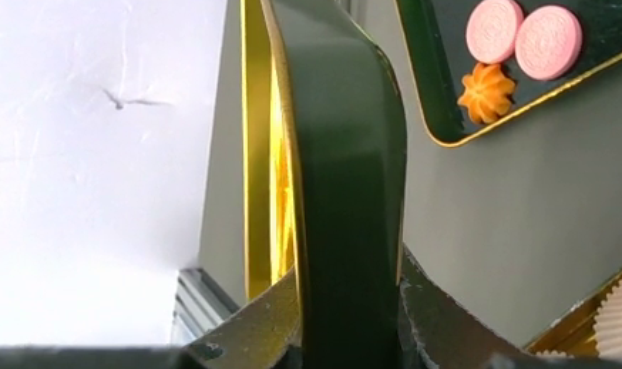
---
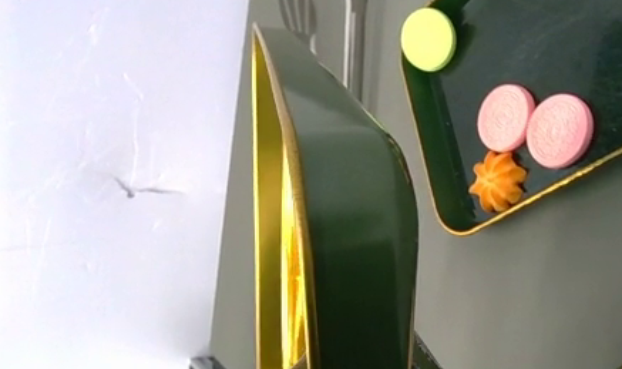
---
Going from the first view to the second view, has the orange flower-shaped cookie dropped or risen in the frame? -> dropped
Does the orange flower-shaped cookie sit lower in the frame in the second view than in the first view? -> yes
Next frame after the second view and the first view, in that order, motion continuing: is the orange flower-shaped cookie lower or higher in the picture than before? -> higher
